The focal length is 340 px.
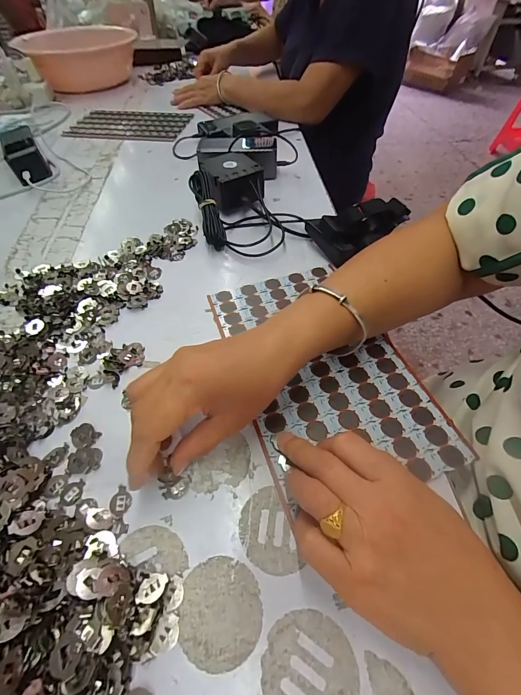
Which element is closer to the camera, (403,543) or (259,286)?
(403,543)

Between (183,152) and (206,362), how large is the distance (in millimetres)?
565

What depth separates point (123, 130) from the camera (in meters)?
0.71

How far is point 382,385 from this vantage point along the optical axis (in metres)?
0.31

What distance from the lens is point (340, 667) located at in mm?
206

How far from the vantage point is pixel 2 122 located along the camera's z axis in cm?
67.5

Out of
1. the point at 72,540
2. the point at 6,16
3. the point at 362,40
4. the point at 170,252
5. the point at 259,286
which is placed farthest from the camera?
the point at 6,16

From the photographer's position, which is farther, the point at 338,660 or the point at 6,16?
the point at 6,16

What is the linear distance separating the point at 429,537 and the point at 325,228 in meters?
0.31

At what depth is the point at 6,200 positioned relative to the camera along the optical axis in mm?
522

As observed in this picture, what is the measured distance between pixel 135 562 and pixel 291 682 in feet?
0.38

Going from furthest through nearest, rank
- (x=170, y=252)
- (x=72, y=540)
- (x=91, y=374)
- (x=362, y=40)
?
(x=362, y=40)
(x=170, y=252)
(x=91, y=374)
(x=72, y=540)

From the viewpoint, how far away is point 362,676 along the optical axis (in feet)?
0.67

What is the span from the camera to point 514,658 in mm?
170

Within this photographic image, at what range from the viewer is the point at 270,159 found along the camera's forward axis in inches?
20.67

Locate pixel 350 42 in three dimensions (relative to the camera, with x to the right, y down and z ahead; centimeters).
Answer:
(16.6, -56.6, 59.3)

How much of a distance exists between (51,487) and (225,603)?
0.503 ft

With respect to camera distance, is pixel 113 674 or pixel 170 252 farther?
pixel 170 252

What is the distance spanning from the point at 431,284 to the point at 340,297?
94mm

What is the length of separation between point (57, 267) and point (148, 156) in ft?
1.16

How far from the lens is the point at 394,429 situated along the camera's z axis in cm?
28.9

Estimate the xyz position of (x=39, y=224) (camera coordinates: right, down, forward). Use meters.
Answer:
(-0.330, -0.185, 0.484)

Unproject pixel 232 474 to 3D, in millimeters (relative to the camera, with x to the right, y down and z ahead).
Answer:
(-22, 98, 270)
